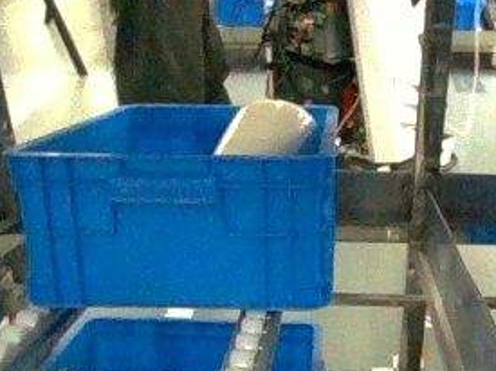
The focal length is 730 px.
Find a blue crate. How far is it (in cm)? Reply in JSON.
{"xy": [137, 218], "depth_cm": 71.1}
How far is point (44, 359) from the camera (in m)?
0.738
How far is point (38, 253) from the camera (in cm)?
73.0
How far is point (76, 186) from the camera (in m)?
0.698
